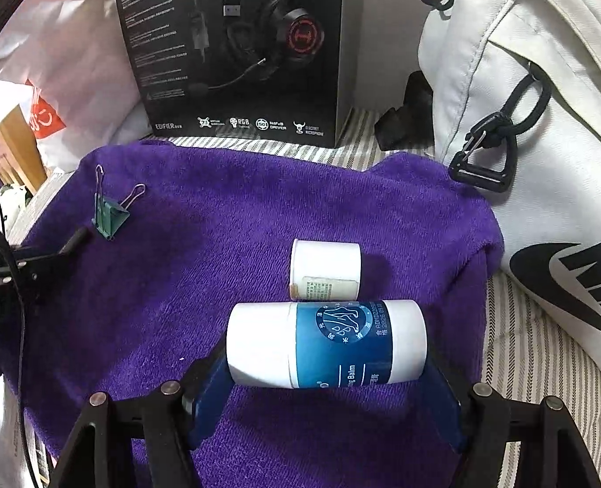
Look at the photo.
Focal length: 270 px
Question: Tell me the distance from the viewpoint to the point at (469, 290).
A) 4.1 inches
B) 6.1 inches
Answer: A)

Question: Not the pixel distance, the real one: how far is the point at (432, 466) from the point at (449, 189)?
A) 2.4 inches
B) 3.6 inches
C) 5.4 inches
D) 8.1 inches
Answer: C)

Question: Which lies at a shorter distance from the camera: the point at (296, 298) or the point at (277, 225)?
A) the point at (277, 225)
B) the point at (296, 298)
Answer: B)

